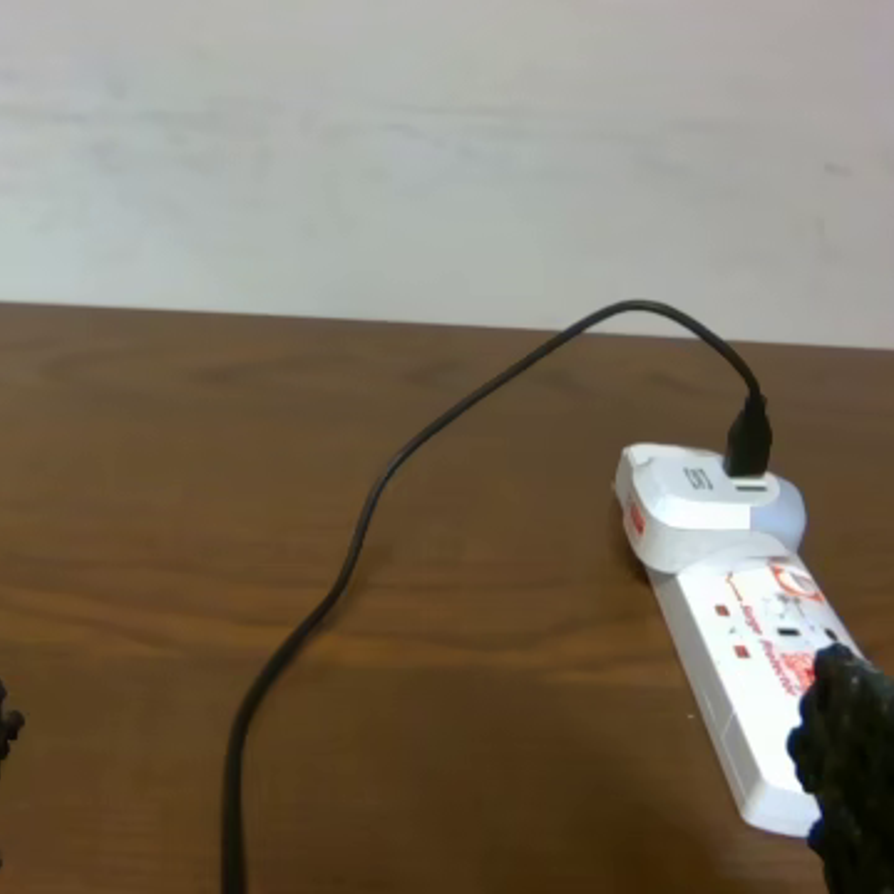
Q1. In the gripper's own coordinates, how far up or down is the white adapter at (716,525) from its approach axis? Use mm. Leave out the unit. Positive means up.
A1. -97

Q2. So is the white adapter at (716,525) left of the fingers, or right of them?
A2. right

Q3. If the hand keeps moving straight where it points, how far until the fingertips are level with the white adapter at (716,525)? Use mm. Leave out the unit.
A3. 217

